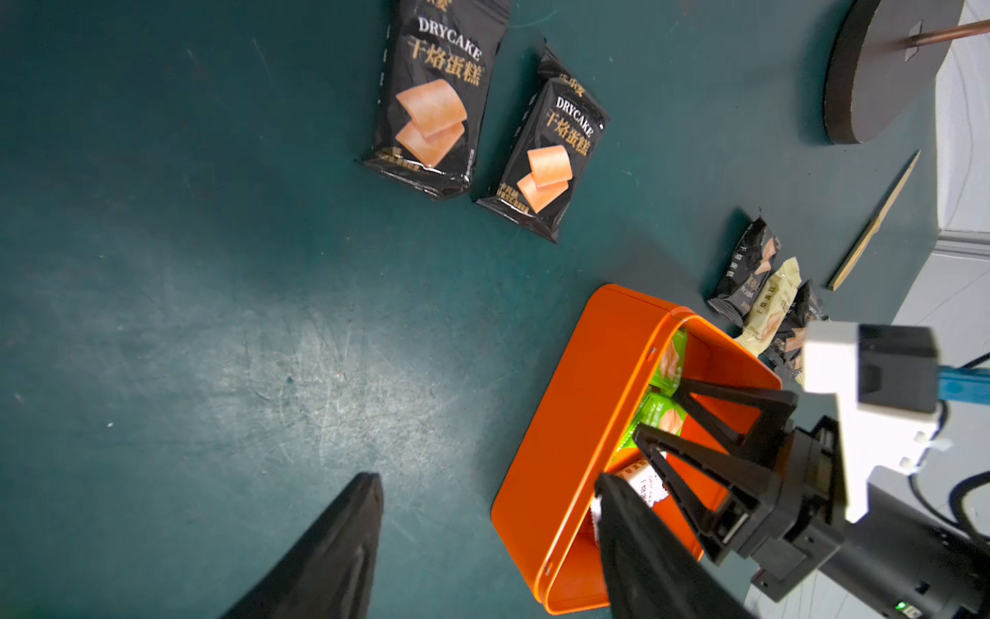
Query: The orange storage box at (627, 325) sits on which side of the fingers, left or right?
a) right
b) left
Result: a
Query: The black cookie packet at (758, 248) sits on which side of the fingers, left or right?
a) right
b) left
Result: a
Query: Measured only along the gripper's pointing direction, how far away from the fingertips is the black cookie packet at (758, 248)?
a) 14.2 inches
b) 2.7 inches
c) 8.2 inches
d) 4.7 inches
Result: c
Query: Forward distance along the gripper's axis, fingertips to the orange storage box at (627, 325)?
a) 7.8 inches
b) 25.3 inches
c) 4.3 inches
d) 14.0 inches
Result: c
